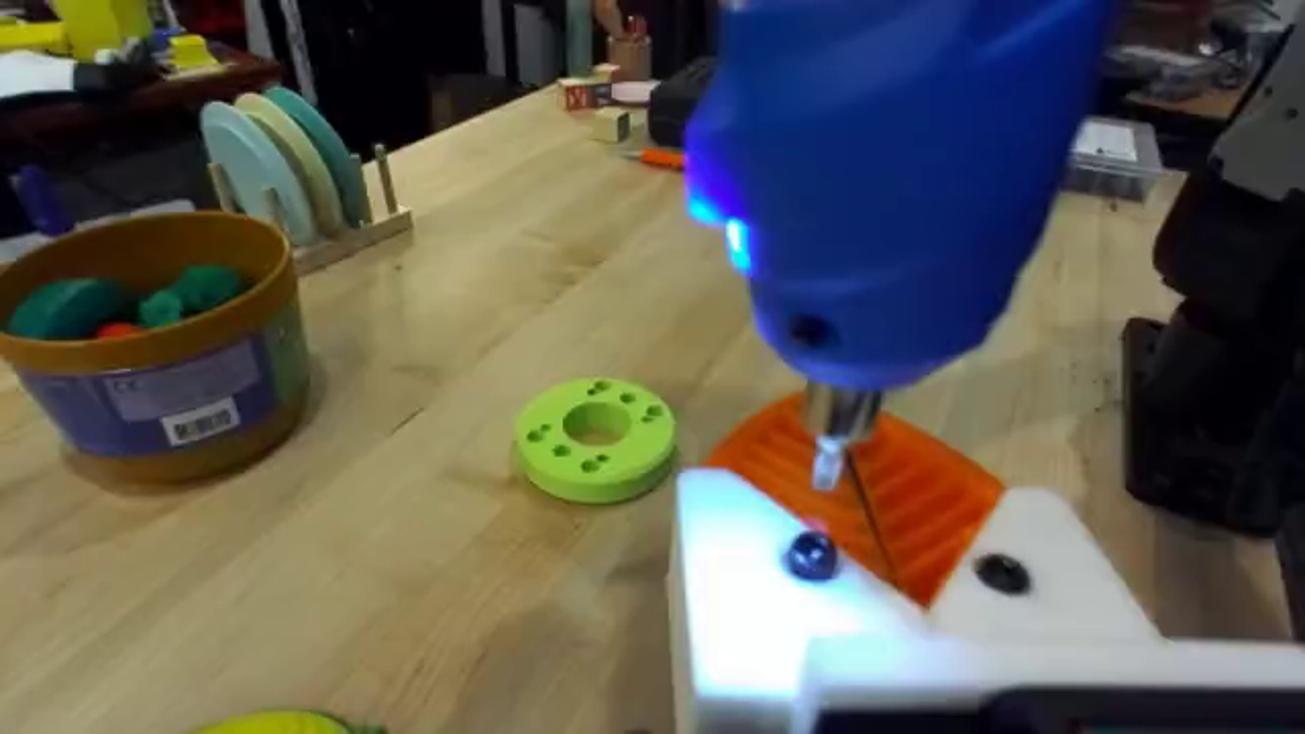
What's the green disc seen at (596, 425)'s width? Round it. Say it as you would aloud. three inches
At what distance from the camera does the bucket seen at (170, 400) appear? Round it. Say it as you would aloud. fourteen inches
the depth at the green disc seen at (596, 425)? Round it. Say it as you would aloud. seventeen inches
